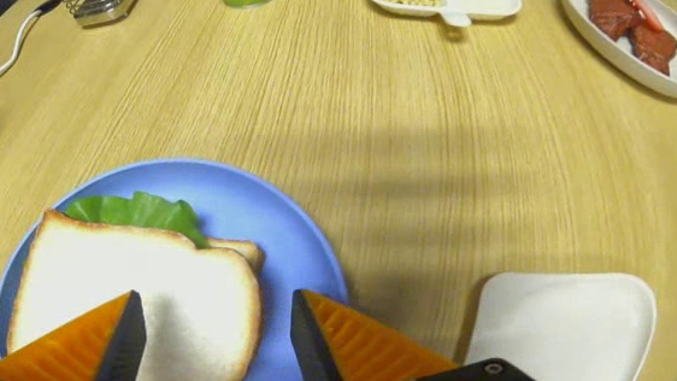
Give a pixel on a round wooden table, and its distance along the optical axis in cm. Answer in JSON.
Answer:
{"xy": [399, 113], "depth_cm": 27.0}

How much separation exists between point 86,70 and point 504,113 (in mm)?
390

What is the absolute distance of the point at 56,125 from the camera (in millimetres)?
284

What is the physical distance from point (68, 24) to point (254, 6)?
274mm

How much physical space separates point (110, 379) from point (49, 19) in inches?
23.05

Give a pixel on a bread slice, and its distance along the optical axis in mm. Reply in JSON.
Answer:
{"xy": [153, 297], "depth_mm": 155}

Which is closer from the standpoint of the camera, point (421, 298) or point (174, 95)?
point (421, 298)

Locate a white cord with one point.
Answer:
(7, 64)

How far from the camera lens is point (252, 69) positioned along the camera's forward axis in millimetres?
307

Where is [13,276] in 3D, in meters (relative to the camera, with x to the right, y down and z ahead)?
(-0.191, 0.071, 0.179)

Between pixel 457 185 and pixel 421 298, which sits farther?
pixel 457 185

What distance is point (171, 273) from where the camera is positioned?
16.1 cm

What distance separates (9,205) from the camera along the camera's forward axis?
0.24 meters

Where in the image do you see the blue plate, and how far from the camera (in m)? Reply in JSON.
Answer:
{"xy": [278, 222], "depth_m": 0.204}

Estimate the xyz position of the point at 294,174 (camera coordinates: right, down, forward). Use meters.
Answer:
(-0.028, -0.012, 0.250)

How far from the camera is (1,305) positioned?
16.7 cm

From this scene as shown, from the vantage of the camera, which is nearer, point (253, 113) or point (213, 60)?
point (253, 113)

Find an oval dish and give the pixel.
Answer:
(640, 53)

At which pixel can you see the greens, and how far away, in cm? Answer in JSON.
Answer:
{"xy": [140, 212], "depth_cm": 20.2}

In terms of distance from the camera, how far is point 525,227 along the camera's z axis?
219 mm

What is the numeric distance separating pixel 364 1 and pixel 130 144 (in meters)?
0.27

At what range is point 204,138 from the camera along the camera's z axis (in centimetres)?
26.9

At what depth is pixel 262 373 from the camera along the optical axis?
0.562ft
